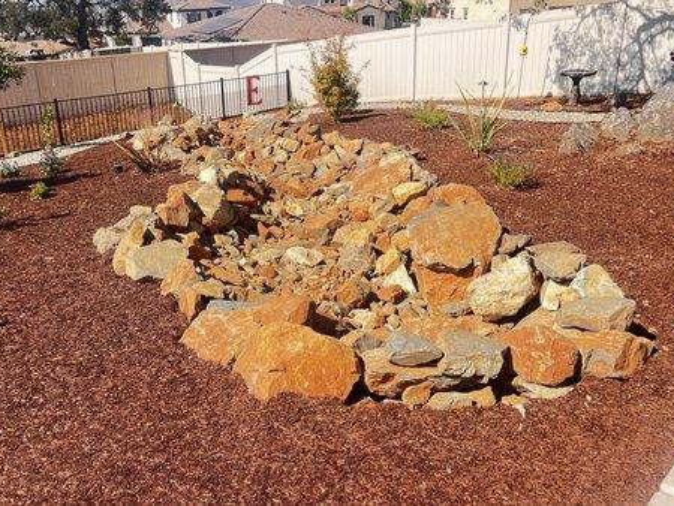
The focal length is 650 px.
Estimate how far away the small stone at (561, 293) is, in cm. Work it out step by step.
Opposite edges: (539, 295), (578, 295)
Actual span ≈ 34.4 cm
Span in pixels = 578 - 539 = 39 px
Distance from the camera = focal length * actual span / span in pixels = 650 * 34.4 / 39 = 573.3 cm
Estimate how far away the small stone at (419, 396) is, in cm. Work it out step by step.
Opposite edges: (401, 399), (432, 390)
Actual span ≈ 23.3 cm
Span in pixels = sqrt((432 - 401)^2 + (399 - 390)^2) = 32 px
Distance from the camera = focal length * actual span / span in pixels = 650 * 23.3 / 32 = 473.3 cm
